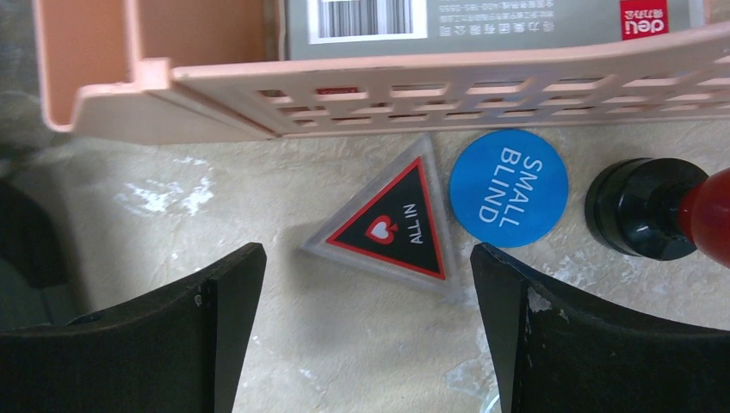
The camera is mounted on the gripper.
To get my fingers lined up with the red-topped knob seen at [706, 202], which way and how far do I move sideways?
Right 9.8 centimetres.
